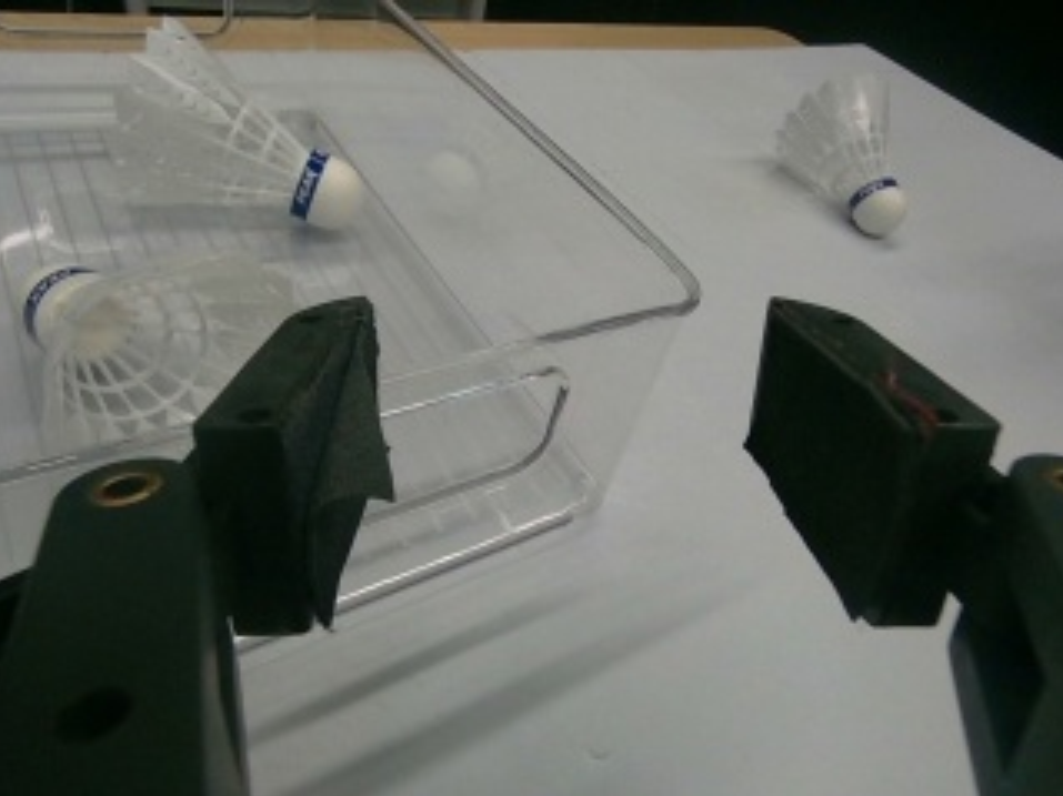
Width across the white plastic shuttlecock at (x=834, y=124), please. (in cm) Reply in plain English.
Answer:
Approximately 5 centimeters.
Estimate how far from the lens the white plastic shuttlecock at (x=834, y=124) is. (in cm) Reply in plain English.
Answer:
38 centimeters or so.
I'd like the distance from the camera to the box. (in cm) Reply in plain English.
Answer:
I'd estimate 23 centimeters.
